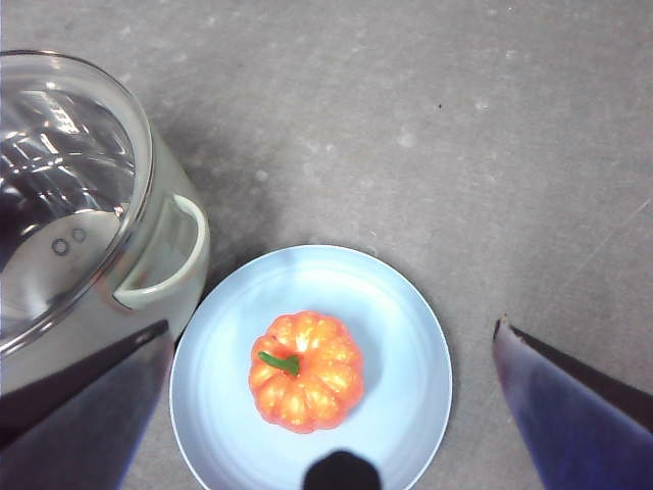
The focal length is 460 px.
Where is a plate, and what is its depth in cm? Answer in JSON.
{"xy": [393, 307], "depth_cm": 36.7}
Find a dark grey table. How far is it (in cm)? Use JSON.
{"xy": [429, 123], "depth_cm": 46.3}
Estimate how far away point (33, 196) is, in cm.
39.1
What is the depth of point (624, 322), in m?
0.359
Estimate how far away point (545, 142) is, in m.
0.443
